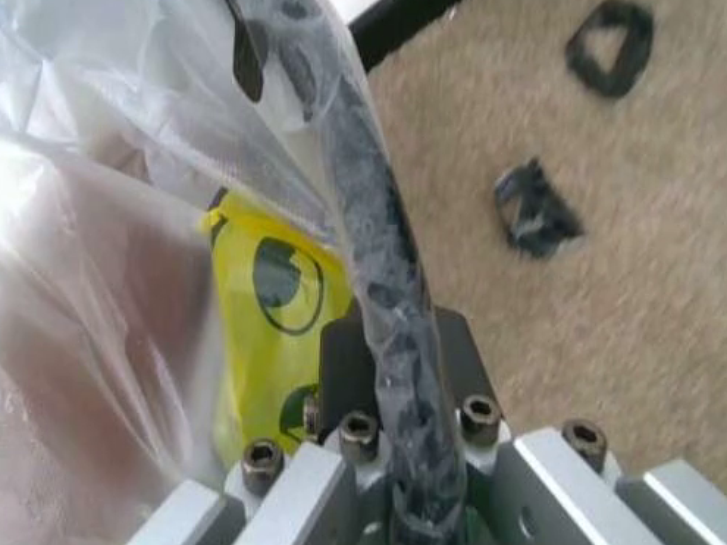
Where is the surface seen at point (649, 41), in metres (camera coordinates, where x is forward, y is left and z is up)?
(0.402, -0.229, 0.139)

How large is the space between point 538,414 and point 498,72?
0.757ft

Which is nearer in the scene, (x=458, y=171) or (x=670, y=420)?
(x=670, y=420)

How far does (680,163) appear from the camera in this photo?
0.373 metres

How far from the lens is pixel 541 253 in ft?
1.289

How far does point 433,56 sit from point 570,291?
8.37 inches

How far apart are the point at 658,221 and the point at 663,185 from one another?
2.1 centimetres

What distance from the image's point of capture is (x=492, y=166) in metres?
0.428

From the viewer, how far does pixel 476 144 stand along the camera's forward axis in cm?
43.7

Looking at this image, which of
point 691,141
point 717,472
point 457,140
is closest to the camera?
point 717,472

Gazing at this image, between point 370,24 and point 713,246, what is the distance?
0.308 m

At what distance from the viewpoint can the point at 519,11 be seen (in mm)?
451

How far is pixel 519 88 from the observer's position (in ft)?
1.427

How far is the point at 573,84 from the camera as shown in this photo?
41.7cm

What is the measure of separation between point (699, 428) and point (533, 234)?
0.491 feet

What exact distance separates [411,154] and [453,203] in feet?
0.186

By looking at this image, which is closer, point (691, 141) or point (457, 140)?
point (691, 141)

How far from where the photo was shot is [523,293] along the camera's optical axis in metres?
0.392

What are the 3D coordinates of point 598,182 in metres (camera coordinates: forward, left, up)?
(0.392, -0.186, 0.053)

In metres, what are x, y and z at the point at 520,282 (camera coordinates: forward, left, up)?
(0.395, -0.126, -0.007)

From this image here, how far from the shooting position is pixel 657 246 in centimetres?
36.5

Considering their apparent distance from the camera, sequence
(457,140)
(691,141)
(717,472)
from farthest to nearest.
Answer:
1. (457,140)
2. (691,141)
3. (717,472)

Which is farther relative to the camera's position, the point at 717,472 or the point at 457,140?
the point at 457,140
